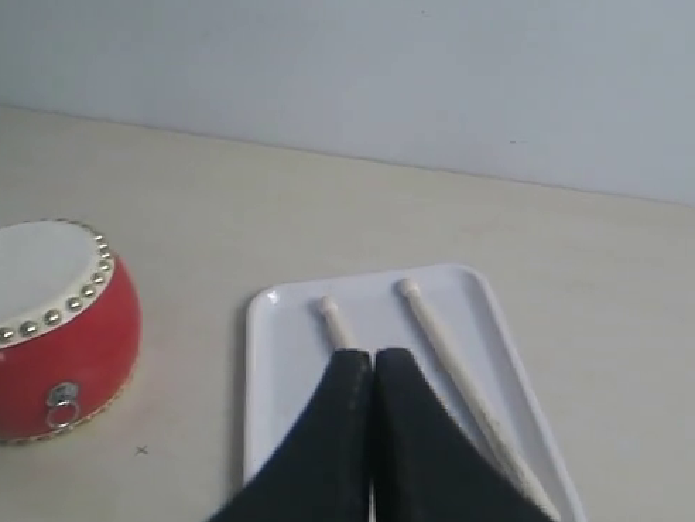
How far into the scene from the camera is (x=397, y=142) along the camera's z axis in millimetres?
700

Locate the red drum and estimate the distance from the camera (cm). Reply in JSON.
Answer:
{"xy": [28, 327], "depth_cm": 42.4}

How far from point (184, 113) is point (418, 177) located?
0.276m

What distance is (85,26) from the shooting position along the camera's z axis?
0.736 m

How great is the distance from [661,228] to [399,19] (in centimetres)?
29.9

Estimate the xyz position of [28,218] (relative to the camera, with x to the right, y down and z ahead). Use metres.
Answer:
(-0.304, -0.041, 0.678)

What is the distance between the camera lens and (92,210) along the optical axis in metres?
0.684

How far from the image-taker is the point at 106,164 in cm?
74.6

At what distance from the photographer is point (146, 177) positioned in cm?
72.5

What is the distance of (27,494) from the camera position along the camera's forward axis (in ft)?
1.496

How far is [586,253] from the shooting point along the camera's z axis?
59.4 centimetres

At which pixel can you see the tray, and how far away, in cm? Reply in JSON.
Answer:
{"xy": [277, 384], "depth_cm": 50.7}

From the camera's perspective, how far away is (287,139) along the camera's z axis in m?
0.747

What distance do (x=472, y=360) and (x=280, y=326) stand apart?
15.0cm

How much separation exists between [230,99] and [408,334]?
1.145ft

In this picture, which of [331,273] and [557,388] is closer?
[557,388]

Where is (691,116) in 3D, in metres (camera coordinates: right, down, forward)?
(0.292, -0.122, 0.581)

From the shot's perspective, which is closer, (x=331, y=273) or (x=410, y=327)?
(x=410, y=327)

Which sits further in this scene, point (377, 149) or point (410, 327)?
point (377, 149)
